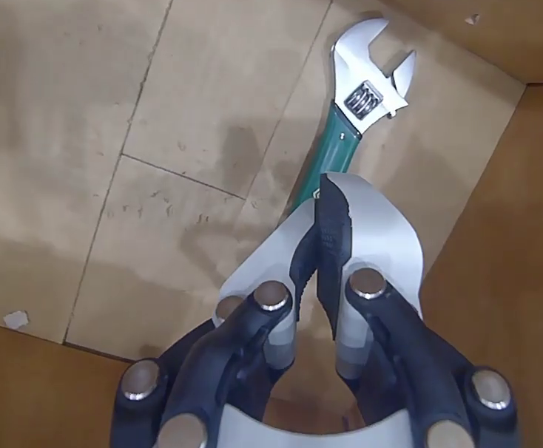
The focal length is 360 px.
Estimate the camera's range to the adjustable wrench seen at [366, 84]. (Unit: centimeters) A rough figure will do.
around 15 centimeters
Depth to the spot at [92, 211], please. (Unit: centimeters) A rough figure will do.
around 18 centimeters
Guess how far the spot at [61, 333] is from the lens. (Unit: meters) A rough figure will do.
around 0.21 meters
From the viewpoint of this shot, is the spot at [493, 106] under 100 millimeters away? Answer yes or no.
no
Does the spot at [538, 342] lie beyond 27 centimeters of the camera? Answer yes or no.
no
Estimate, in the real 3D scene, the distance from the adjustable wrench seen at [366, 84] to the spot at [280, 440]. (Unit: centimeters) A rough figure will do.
around 14 centimeters
